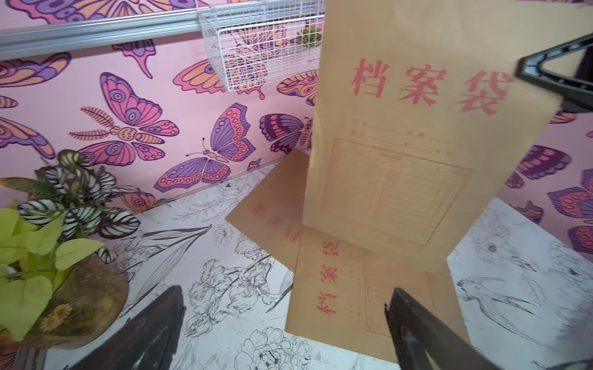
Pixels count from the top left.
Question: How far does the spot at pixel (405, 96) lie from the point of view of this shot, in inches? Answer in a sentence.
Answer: It's about 9.7 inches away.

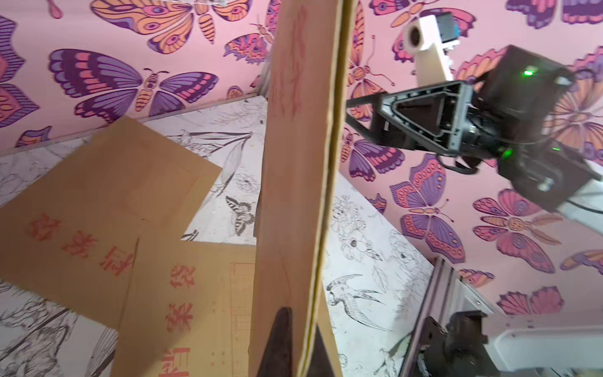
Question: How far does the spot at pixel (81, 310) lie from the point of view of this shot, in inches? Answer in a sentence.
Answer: It's about 14.8 inches away.

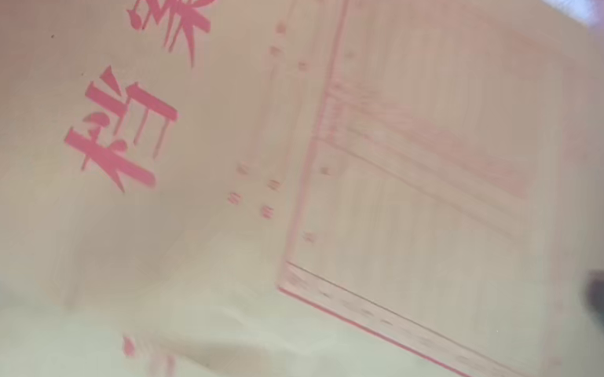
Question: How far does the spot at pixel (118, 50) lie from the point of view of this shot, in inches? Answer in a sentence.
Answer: It's about 7.9 inches away.

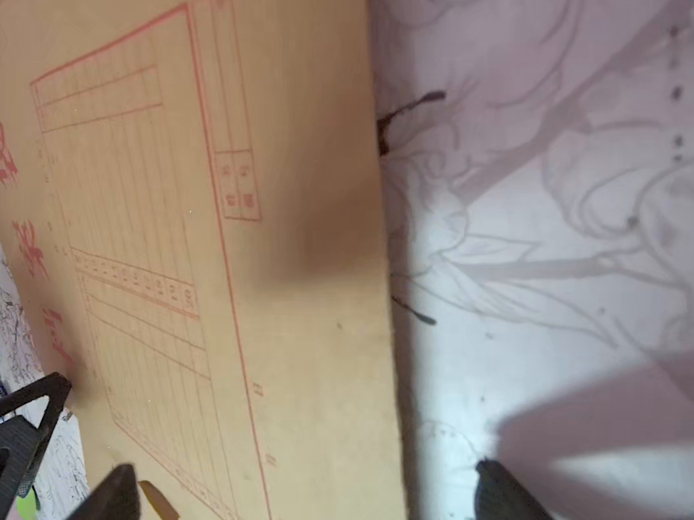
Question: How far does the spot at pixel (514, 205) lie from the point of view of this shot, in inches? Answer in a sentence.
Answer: It's about 3.4 inches away.

